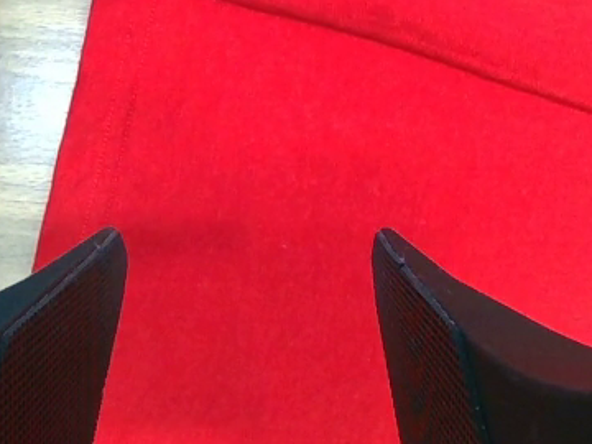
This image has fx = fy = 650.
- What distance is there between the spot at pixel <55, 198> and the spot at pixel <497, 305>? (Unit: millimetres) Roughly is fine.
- 173 millimetres.
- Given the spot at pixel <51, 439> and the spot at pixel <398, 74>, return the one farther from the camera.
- The spot at pixel <398, 74>.
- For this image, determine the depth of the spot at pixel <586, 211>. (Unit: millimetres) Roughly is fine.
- 251 millimetres.
